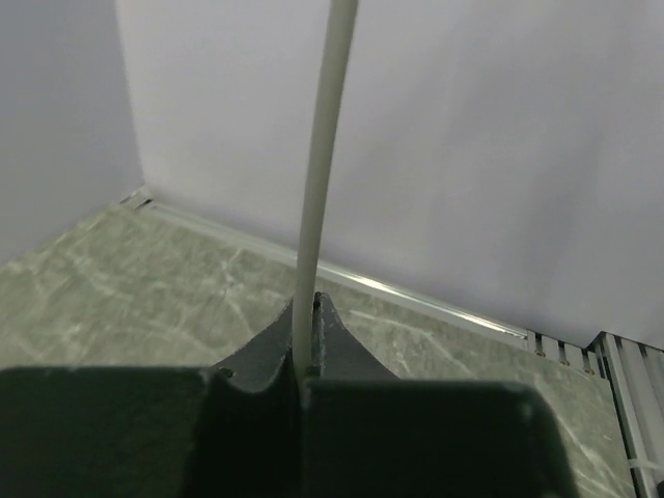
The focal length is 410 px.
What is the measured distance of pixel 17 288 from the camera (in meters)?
0.449

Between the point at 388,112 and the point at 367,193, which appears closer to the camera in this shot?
the point at 388,112

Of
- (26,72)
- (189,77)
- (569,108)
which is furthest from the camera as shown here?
(189,77)

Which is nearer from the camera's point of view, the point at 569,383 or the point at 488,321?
the point at 569,383

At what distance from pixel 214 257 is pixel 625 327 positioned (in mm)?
540

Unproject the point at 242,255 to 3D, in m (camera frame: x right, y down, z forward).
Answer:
(-0.119, 0.006, 0.549)

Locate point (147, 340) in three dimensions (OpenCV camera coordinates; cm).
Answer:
(-19.1, 9.3, 42.2)

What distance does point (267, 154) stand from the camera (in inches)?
21.69

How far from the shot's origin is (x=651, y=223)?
1.431ft

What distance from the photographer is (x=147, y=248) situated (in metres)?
0.533

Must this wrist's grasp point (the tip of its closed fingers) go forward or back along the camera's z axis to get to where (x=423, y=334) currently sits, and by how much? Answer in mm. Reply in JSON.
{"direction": "forward", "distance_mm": 336}

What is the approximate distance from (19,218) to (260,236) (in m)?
0.302

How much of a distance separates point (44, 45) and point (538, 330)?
0.697m

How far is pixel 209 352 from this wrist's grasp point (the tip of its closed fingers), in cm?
31.1

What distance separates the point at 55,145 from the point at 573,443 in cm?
66.7

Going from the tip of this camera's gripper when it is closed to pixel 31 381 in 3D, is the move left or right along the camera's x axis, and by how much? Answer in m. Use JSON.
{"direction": "left", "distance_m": 0.020}

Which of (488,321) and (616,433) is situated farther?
(488,321)

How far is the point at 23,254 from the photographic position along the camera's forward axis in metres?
0.491

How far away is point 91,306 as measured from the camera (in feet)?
1.459

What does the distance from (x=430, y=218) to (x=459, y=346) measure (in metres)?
0.162

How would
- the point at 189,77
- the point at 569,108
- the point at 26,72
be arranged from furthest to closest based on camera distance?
the point at 189,77
the point at 26,72
the point at 569,108

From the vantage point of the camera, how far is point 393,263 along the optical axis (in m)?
0.579

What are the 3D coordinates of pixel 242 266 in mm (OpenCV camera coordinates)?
(-116, 19, 534)

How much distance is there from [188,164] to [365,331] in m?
0.365

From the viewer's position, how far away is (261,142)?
545 mm

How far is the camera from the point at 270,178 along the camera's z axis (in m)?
0.573

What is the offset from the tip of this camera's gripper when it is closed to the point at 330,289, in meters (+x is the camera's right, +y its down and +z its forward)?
(0.006, 0.031, 0.373)
